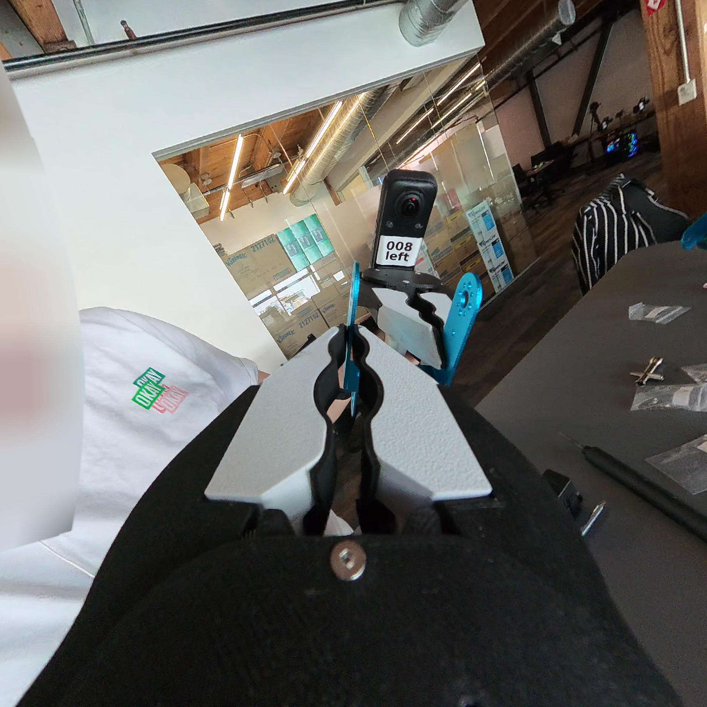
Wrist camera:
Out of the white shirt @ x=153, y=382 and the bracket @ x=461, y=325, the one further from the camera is the white shirt.
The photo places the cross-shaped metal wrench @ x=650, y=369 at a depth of 0.33 metres.
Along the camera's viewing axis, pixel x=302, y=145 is 4.23 metres out.
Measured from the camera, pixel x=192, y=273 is 2.01 metres away.
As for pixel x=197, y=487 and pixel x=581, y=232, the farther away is pixel x=581, y=232.
